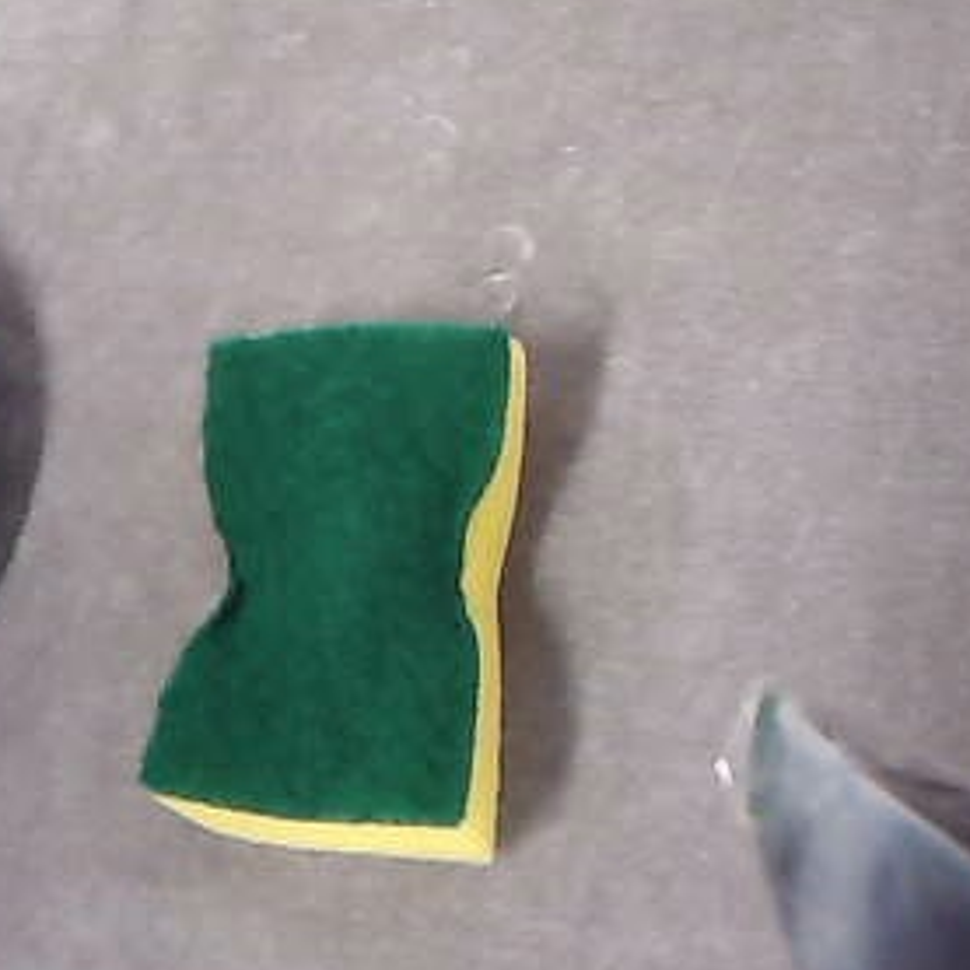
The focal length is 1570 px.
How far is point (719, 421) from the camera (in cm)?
32.2
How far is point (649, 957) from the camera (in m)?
0.29
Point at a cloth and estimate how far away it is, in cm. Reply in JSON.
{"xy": [344, 579], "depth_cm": 30.4}
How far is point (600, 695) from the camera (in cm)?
30.9
